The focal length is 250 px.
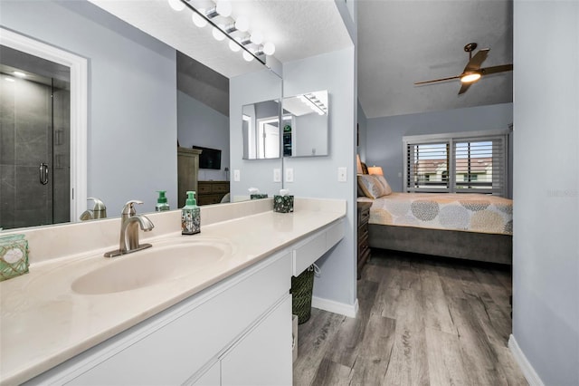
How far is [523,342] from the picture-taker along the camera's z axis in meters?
1.34

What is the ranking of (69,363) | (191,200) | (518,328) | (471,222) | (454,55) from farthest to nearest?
(454,55), (471,222), (518,328), (191,200), (69,363)

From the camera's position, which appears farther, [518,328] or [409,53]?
[409,53]

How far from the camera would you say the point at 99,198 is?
0.87 m

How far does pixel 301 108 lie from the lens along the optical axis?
1.92 metres

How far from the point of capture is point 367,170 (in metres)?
5.35

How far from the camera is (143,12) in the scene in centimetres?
103

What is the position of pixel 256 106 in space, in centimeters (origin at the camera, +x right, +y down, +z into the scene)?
(-24, -62, 180)

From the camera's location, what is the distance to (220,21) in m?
1.39

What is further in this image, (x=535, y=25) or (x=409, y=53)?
(x=409, y=53)

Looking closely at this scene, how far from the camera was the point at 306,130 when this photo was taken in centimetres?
189

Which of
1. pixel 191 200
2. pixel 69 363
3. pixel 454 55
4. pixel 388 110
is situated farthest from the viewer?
pixel 388 110

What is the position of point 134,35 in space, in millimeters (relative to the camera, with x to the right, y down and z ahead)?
(-612, -619, 987)

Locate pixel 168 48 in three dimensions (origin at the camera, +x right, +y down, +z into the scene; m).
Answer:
(-0.55, -0.65, 1.14)

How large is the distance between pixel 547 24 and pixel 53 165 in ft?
6.46

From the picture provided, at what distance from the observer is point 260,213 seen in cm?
173

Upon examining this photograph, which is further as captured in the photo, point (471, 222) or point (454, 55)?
point (454, 55)

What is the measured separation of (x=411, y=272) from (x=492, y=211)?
107cm

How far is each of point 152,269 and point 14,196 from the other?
0.42m

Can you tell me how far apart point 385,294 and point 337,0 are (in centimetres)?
219

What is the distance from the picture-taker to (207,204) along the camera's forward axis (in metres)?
1.32

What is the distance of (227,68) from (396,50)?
3.45 metres

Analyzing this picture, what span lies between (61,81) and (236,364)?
3.19ft
